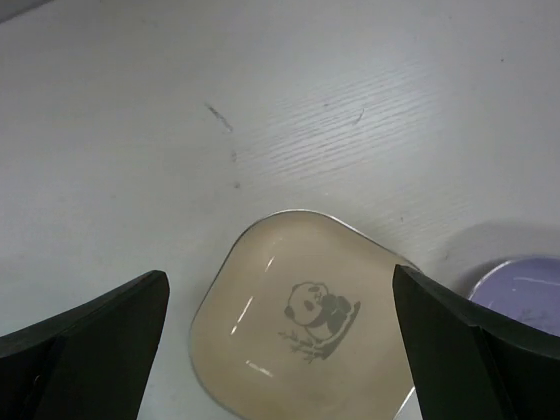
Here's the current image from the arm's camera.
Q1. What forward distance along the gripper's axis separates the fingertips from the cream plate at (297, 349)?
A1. ~3.5cm.

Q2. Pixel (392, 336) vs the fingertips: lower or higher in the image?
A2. Lower.

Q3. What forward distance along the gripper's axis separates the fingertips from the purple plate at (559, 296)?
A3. ~5.4cm.

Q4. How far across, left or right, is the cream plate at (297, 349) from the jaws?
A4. 0.8cm right.

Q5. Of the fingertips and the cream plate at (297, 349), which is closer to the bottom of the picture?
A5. The cream plate at (297, 349).

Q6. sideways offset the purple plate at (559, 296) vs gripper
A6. 18.8cm right.

